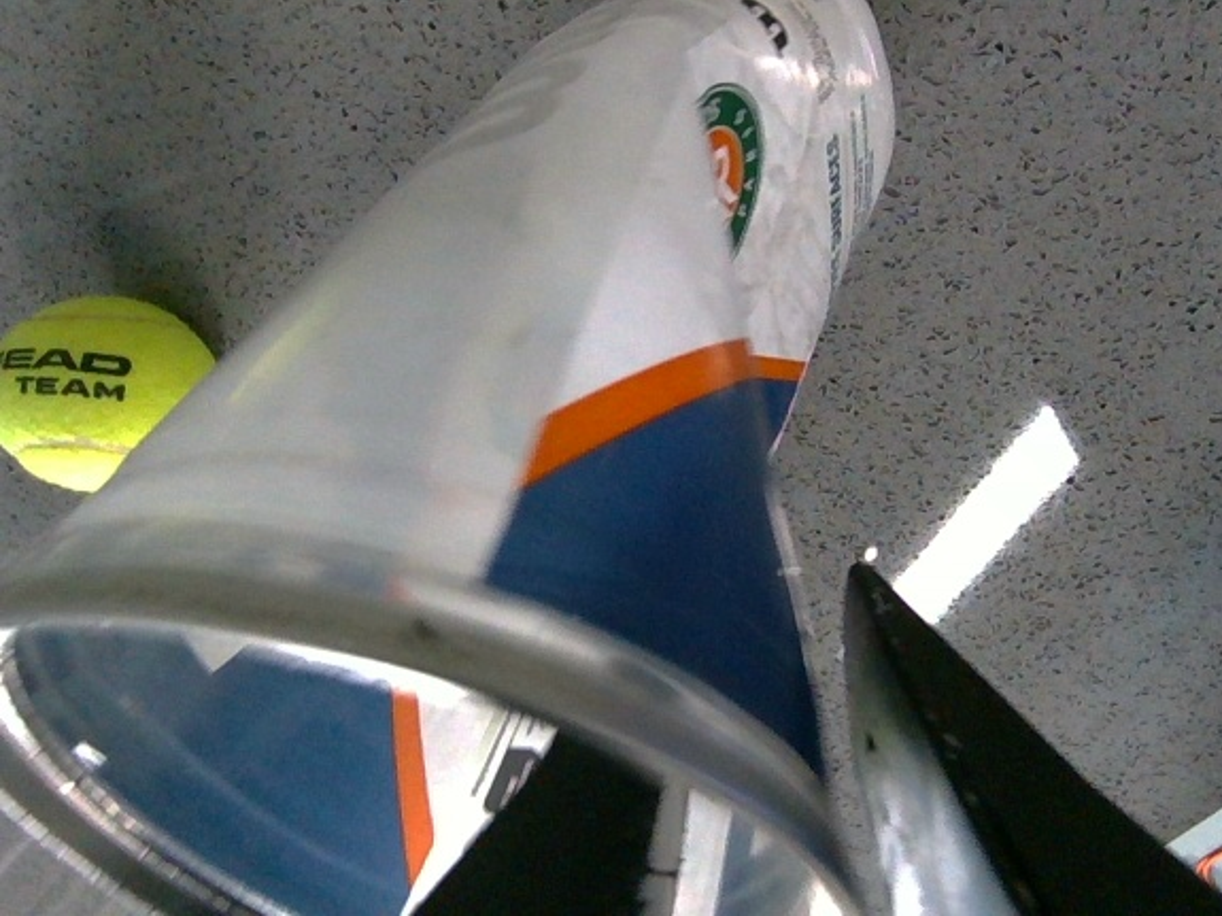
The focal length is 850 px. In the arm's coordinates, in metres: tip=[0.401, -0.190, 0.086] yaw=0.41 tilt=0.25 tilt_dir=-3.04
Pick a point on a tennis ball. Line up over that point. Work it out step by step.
Tennis ball: at (96, 368)
Spot straight below the gripper: (845, 252)
Gap right in the picture ≈ -0.222 m
Gap up in the picture ≈ -0.042 m
Picture right, in the arm's axes = (cos(yaw), sin(yaw)) = (cos(0.41), sin(0.41)) = (0.917, 0.399)
Picture up, in the arm's axes = (-sin(yaw), cos(yaw)) = (-0.399, 0.917)
Move = gap right × picture right + gap up × picture up = -0.222 × (0.917, 0.399) + (-0.042) × (-0.399, 0.917) = (-0.187, -0.127) m
New position = tip + move = (0.401, -0.190) + (-0.187, -0.127) = (0.214, -0.317) m
Distance to move = √((-0.187)² + (-0.127)²) = 0.226 m
Lined up before the move (within 0.02 m)? 0.226 ≥ 0.02, so no
